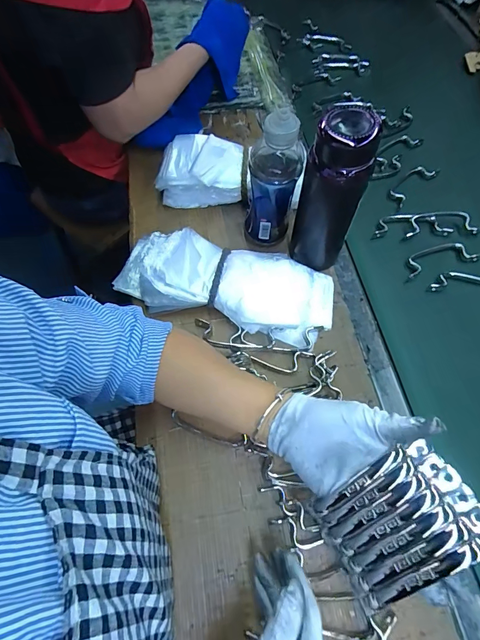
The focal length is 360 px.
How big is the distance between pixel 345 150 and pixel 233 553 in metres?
0.451

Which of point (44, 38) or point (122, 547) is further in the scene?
point (44, 38)

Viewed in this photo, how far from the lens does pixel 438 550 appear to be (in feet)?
0.976

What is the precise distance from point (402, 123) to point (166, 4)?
0.757 m

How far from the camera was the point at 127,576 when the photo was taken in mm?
251

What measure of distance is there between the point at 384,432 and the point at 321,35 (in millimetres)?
948

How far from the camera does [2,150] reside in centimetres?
107.6

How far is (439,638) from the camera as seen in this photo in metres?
0.400

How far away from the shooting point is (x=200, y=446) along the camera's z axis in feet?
1.533

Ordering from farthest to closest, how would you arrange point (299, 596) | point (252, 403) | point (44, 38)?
point (44, 38)
point (252, 403)
point (299, 596)

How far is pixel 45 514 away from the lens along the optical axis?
214 mm

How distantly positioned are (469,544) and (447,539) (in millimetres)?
14

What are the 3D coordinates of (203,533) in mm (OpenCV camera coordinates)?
(-42, 236, 430)

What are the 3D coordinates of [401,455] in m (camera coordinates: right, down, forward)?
(0.136, 0.113, 0.326)

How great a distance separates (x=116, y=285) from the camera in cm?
54.5

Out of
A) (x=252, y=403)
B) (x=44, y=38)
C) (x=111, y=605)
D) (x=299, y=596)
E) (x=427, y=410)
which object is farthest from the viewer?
(x=427, y=410)

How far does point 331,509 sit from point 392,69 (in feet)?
3.030

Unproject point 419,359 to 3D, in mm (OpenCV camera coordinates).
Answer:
(457, 96, 959)

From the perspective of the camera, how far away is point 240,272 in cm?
52.1

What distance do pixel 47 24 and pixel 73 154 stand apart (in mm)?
249

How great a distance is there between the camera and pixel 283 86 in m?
0.765

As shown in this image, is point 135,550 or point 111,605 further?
point 135,550
